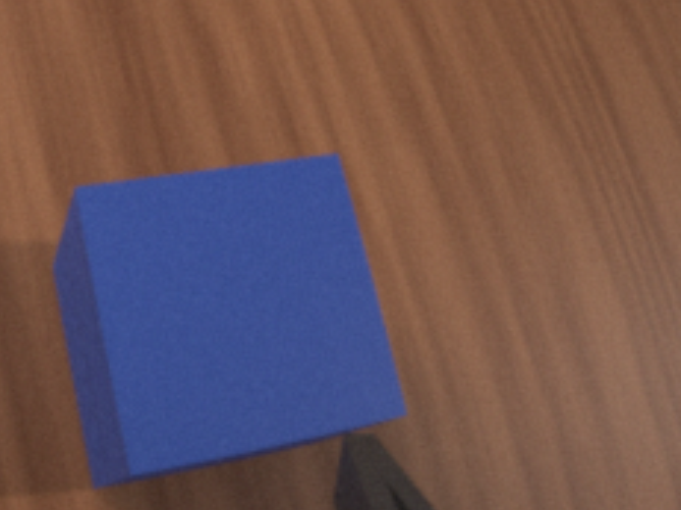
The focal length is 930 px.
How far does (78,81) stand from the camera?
0.674 ft

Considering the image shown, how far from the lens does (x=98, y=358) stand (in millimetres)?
150

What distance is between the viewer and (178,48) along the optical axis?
21.7 centimetres

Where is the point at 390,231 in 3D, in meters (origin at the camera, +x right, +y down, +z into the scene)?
(0.012, -0.006, 0.224)

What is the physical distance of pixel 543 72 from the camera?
0.257 m

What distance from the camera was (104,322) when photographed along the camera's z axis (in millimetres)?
144

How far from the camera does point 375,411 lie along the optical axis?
0.156 metres

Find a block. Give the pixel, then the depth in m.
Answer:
[219,316], 0.151 m

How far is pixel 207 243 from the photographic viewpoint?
15.4 centimetres

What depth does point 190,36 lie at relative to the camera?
0.220m
